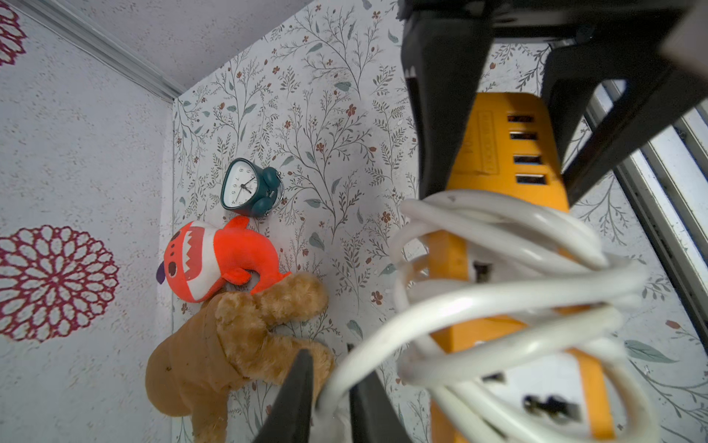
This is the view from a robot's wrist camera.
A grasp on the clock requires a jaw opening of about 4.2 inches.
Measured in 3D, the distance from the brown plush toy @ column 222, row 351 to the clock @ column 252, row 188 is 9.0 inches.
